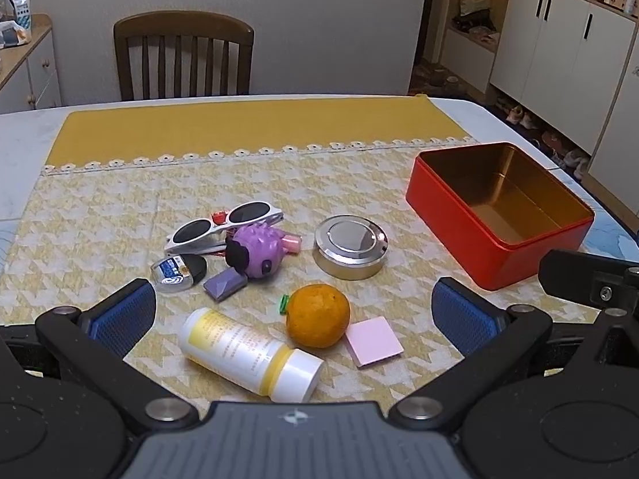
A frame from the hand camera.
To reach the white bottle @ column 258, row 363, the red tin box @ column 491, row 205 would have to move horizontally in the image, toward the left.
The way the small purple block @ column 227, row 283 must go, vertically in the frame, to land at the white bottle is down.
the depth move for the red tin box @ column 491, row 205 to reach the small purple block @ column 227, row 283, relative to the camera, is closer
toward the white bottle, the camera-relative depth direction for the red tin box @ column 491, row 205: closer
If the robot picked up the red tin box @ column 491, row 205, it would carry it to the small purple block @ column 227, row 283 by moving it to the left in the frame.
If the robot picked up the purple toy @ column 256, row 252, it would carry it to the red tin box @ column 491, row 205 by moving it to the right in the frame.
